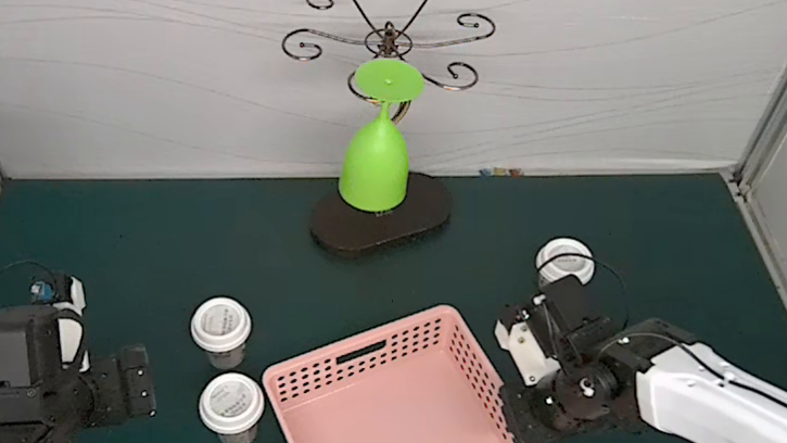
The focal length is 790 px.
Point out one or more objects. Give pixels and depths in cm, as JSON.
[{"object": "dark oval stand base", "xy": [338, 227], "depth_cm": 117.0}, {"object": "green upside-down wine glass", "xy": [373, 161], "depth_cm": 92.4}, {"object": "bronze scroll stand rod", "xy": [397, 48], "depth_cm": 94.1}]
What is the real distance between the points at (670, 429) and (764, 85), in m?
0.76
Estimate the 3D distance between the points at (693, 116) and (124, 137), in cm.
86.0
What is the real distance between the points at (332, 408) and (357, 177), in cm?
28.7
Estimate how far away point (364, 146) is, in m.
0.92
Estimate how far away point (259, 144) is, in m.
1.24
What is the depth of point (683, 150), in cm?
125.9
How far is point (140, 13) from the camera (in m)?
1.05
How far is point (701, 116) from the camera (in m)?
1.20
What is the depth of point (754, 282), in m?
1.14
